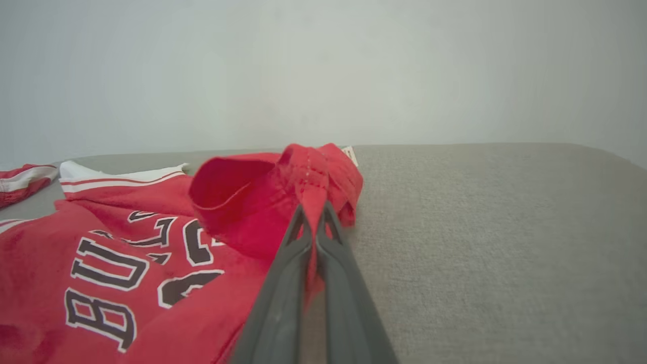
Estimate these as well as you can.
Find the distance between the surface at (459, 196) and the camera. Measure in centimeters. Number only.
24.9
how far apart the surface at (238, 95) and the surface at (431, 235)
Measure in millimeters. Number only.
499
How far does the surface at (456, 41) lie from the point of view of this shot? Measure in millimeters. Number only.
420
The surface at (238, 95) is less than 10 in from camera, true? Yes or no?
No.
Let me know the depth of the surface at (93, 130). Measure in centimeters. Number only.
63.4
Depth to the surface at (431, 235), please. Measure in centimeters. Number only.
20.8
